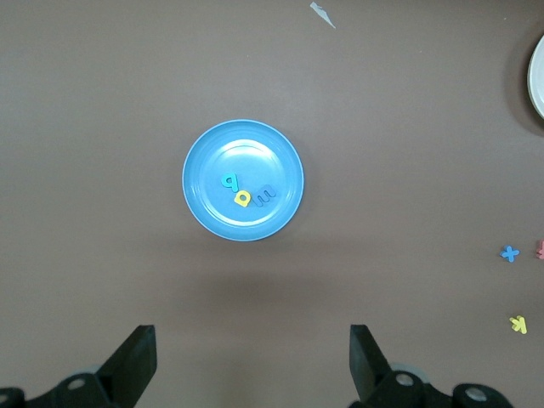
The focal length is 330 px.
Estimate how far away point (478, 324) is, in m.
0.596
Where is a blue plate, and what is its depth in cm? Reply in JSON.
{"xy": [242, 178], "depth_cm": 55.3}
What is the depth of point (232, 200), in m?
0.557
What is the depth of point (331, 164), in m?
0.557
